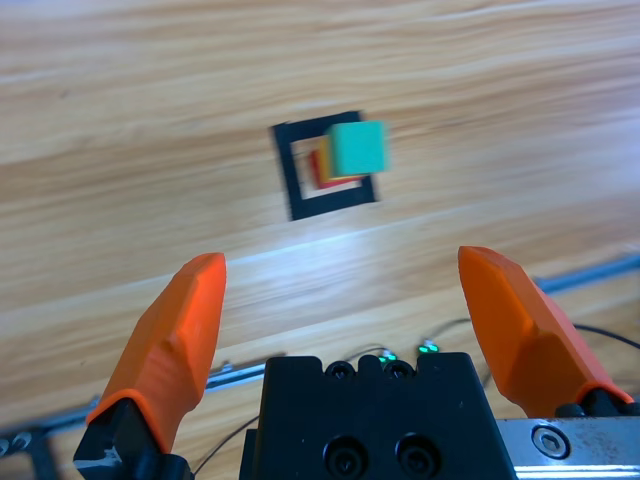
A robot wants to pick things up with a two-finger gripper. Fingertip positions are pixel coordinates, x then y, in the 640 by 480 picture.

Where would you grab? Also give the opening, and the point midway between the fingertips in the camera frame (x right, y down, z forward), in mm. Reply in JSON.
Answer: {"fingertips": [[312, 160], [390, 155]], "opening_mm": 76, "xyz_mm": [31, -80, 371]}

